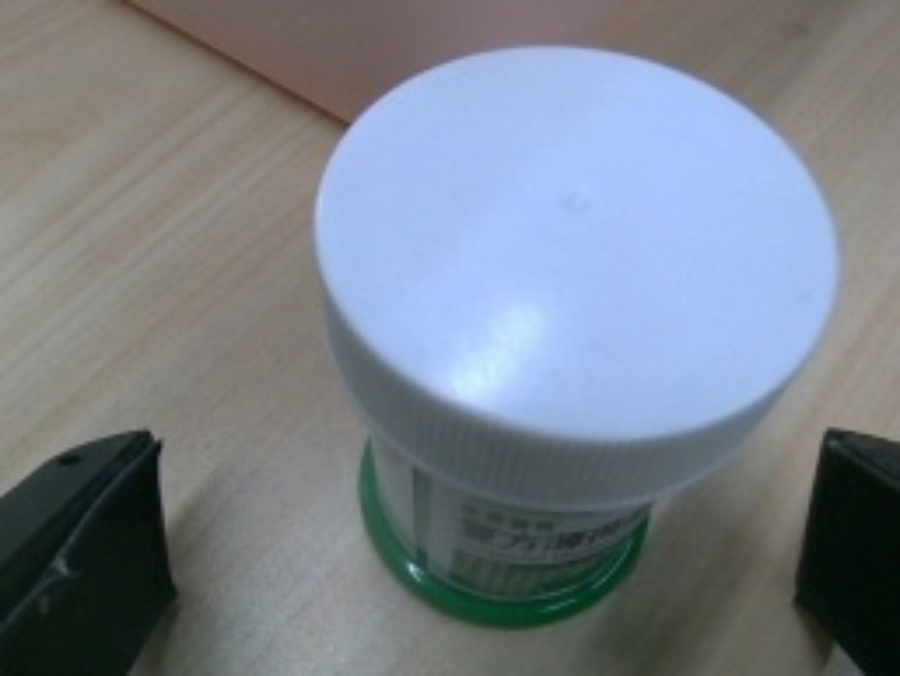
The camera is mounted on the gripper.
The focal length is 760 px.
Is the box at x=281, y=43 closer to the image's right edge than to its left edge? Return JSON.
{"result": "no"}
Looking at this photo directly, which side of the picture is the box at x=281, y=43 on, right or left? Return JSON.
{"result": "left"}
